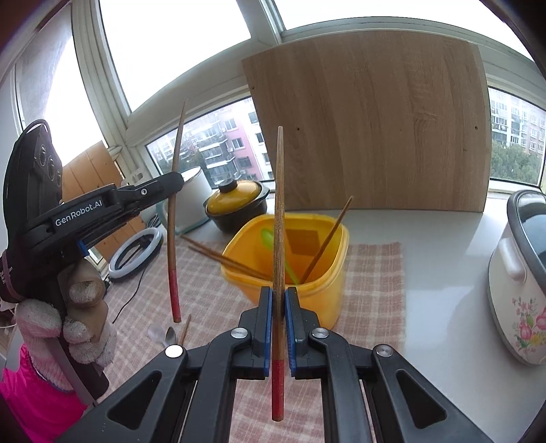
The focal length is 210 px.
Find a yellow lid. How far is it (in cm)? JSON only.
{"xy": [234, 194], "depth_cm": 50.5}
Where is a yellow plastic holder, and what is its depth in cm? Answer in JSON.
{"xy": [321, 295], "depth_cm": 20.3}
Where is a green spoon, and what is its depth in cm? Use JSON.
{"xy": [266, 232], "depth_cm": 30.6}
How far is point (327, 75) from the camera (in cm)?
32.1
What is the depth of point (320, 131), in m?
0.403
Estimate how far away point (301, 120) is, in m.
0.402
